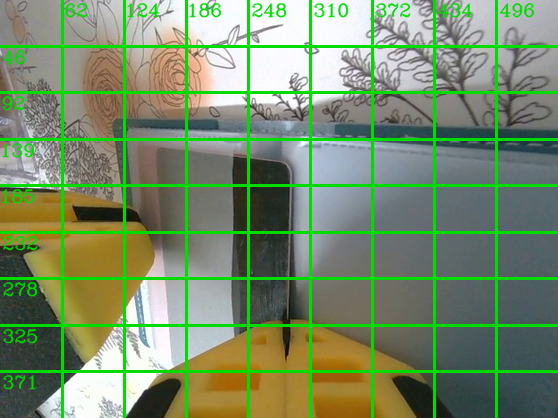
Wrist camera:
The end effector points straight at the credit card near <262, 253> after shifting 1cm left and 2cm up.
